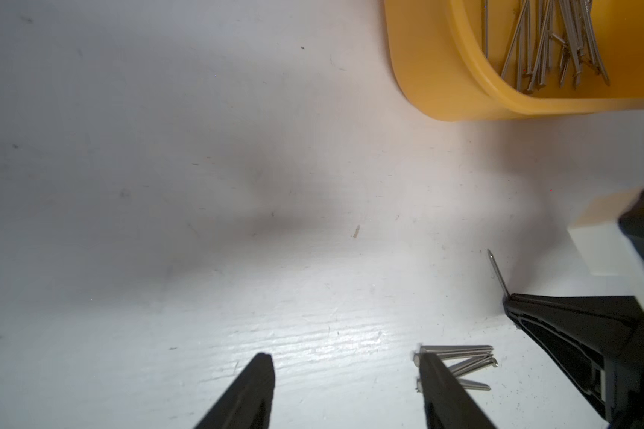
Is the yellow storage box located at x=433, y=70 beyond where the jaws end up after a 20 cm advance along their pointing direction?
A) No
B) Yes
A)
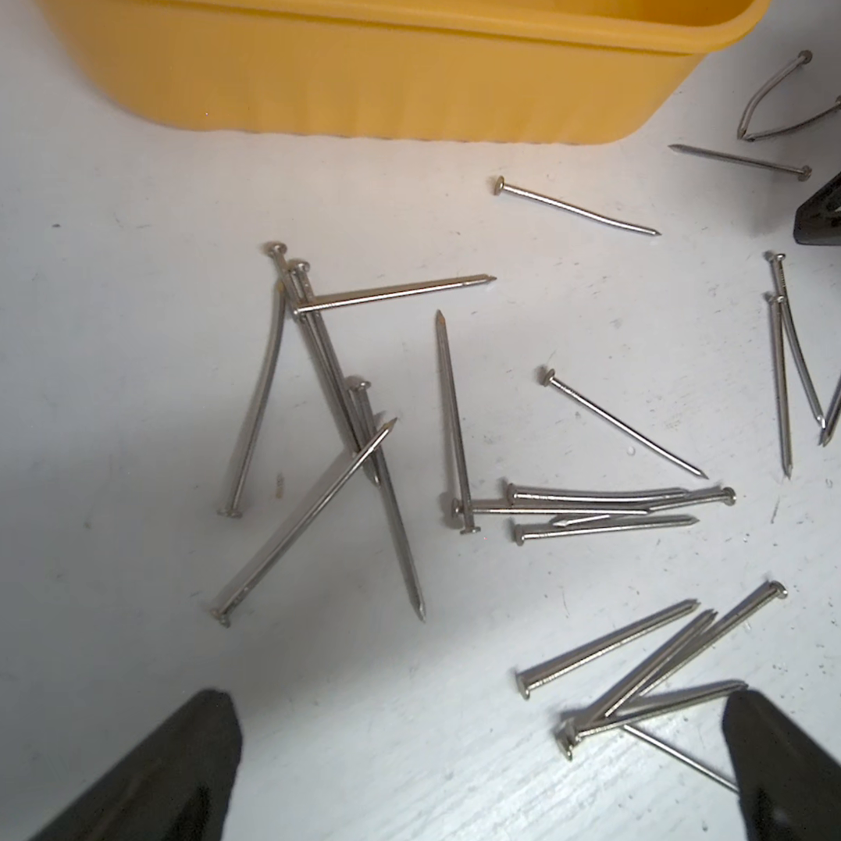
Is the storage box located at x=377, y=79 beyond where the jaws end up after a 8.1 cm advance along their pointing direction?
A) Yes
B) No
A)
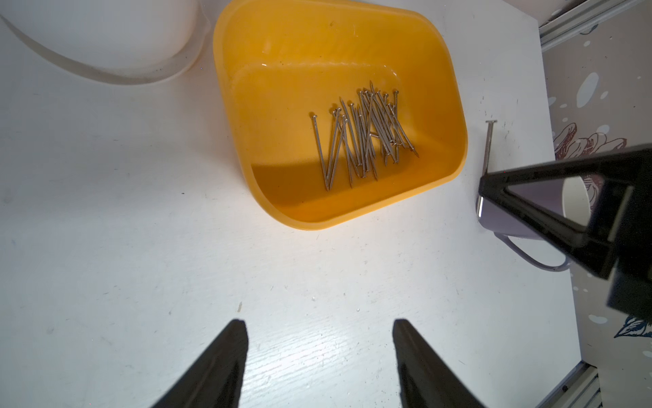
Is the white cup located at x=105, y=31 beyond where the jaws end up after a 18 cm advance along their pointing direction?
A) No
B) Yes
A)
